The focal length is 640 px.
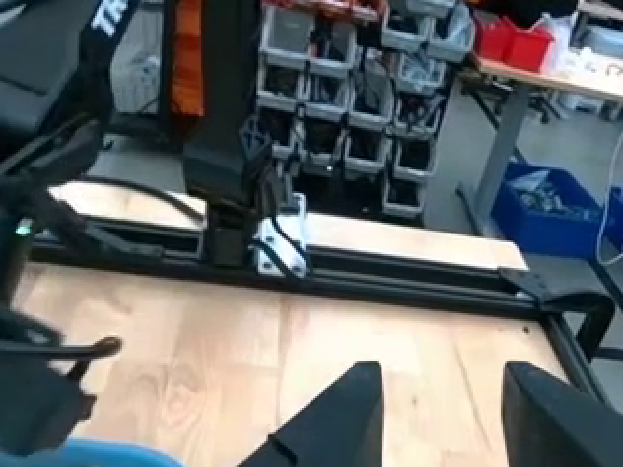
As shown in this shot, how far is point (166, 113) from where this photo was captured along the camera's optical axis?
2.721 meters

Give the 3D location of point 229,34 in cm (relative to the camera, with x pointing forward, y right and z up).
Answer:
(54.0, -6.5, 16.1)

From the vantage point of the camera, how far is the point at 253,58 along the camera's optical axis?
0.564 metres

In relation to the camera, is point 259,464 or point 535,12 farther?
point 535,12

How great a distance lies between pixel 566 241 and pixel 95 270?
93.25 inches

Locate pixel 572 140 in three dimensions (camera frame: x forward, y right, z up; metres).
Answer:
(3.815, 1.612, 0.571)

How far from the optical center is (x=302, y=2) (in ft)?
7.023

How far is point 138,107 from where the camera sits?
2.853 m

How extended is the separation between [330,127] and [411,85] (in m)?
0.316

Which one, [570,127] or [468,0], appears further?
[570,127]

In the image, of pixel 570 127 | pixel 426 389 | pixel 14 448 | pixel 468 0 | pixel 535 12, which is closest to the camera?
pixel 14 448

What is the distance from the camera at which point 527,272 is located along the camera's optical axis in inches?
30.11

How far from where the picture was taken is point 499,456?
1.730 ft

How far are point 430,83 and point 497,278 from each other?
1.548 meters

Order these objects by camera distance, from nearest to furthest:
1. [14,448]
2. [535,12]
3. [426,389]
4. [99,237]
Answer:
1. [14,448]
2. [426,389]
3. [99,237]
4. [535,12]

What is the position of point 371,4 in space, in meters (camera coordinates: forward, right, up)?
(2.136, 0.205, 0.749)

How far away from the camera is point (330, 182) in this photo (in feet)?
7.867

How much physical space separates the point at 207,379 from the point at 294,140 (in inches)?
70.20

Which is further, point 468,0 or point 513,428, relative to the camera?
point 468,0

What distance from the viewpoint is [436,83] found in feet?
7.172

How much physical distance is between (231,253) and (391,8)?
5.430ft

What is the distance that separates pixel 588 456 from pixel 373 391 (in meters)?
0.032

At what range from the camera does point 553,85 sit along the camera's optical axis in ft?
7.009
